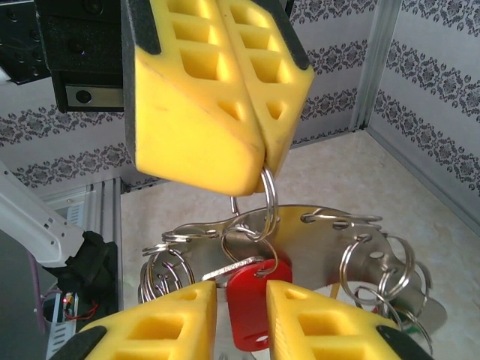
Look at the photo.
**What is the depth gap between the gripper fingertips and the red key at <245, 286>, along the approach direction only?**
about 2.0cm

